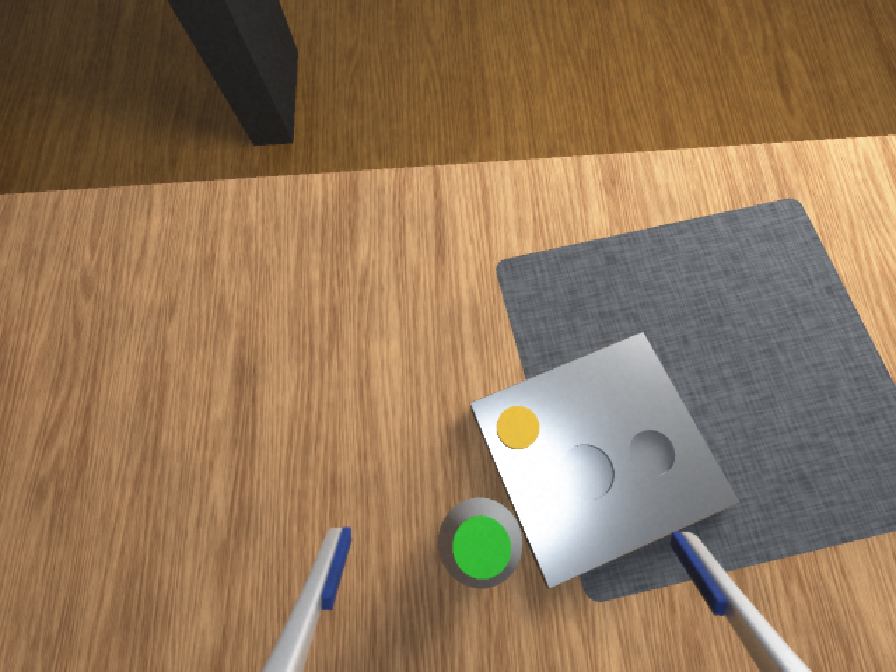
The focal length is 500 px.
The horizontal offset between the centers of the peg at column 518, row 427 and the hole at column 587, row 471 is 0.057 metres.
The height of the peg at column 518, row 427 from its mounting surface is 0.009 metres.
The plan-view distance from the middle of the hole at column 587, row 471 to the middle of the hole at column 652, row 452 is 0.049 metres.
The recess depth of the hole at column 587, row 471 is 0.006 metres.
